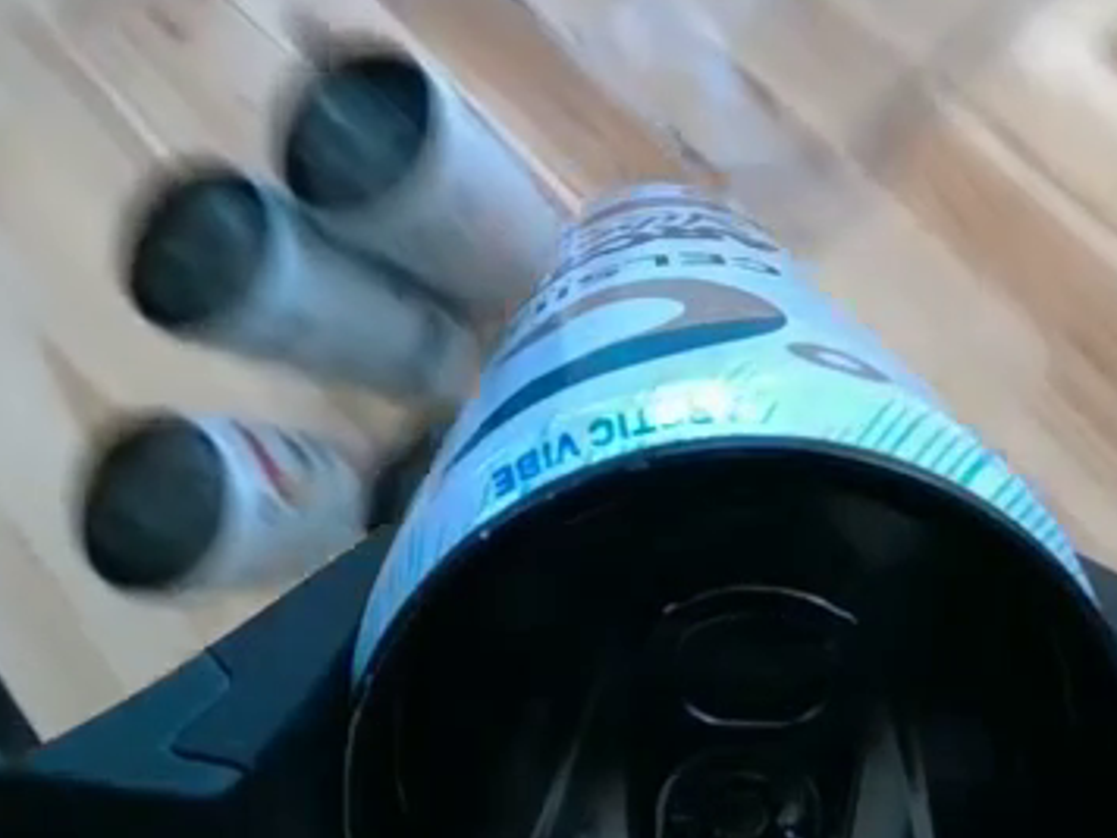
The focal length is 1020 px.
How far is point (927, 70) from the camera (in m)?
0.41
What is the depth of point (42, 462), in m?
0.50
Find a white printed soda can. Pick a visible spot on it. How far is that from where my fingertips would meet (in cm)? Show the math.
Where the fingertips would meet: at (696, 558), depth ≈ 10.9 cm
White printed soda can: at (745, 720), depth ≈ 7.2 cm
Ahead = object depth − fingertip depth = 7.2 − 10.9 = -3.7 cm
Right of the fingertips ≈ 0.0 cm
Down from the fingertips ≈ 0.5 cm
Total distance = √(ahead² + right² + down²) = √((-3.7)² + 0.0² + 0.5²) = 3.7 cm
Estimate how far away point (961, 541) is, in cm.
7.0
